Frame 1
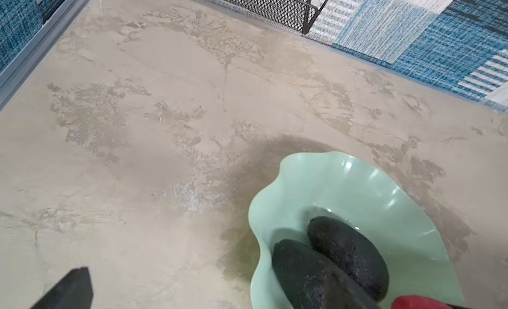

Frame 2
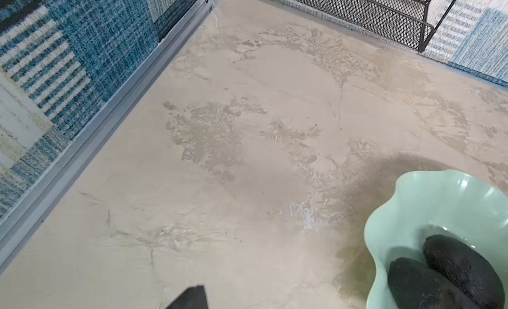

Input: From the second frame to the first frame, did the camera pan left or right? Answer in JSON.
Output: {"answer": "right"}
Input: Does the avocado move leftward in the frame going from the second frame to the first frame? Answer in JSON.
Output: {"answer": "yes"}
